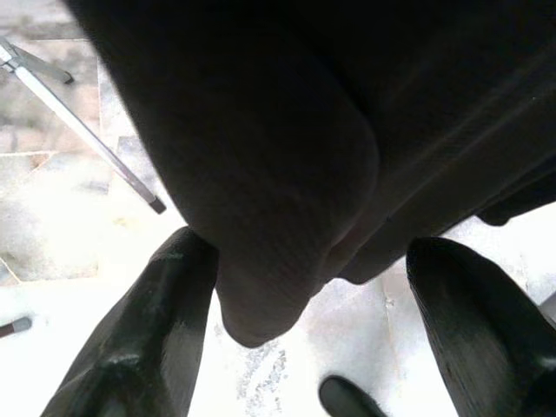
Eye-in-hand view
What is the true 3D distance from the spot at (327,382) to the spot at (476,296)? The distance is about 63.5 centimeters.
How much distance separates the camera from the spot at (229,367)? 66.1 centimeters from the camera.
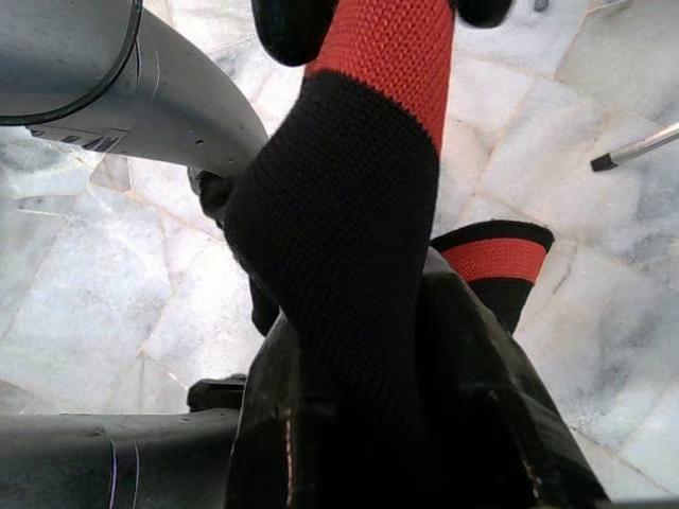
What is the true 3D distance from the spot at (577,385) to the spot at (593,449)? The distance is about 9.7 centimeters.
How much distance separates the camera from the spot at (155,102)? 27.1 centimeters from the camera.
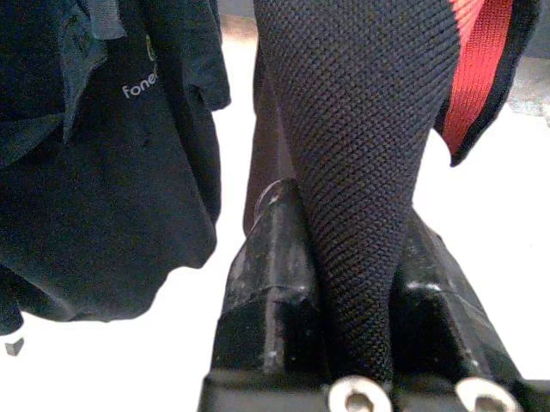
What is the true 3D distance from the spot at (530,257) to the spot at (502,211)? The distance is about 13.2 centimeters.
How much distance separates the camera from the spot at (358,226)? 5.7 centimeters from the camera.
